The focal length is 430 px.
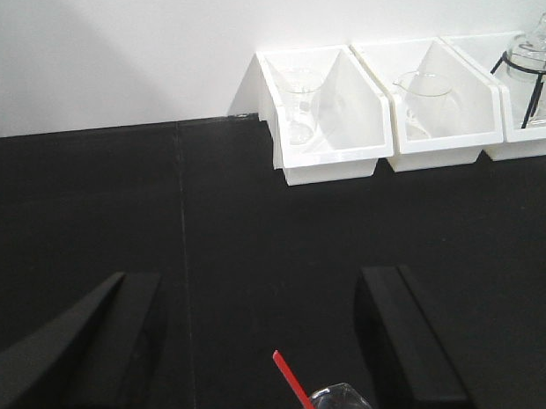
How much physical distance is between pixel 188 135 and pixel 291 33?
23.2 cm

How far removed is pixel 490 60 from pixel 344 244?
46.4 cm

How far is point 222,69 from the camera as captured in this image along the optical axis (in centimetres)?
69.7

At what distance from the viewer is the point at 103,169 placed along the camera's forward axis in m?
0.64

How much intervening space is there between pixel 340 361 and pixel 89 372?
1.280 feet

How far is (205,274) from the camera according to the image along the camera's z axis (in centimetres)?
50.6

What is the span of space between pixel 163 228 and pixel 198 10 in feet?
1.07

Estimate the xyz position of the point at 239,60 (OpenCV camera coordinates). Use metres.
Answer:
(-0.053, -0.233, 0.692)

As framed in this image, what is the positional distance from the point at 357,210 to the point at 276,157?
0.13 m

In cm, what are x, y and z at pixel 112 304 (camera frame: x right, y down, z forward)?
(-3.5, 2.2, 9.5)

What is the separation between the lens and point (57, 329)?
84 millimetres

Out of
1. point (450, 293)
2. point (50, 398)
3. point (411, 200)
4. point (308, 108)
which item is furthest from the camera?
point (308, 108)

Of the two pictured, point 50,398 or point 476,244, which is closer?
point 50,398

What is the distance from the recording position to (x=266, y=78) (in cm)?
62.3

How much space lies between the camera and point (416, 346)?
85 millimetres

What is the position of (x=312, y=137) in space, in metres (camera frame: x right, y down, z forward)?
(0.063, -0.108, 0.699)

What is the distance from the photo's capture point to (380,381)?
0.311ft

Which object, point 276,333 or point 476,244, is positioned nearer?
point 276,333

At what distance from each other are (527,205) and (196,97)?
1.700 feet

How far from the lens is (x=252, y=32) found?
665mm

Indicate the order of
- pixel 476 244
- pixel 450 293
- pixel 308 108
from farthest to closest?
1. pixel 308 108
2. pixel 476 244
3. pixel 450 293

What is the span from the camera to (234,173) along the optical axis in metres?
0.64

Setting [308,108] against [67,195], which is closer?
[67,195]
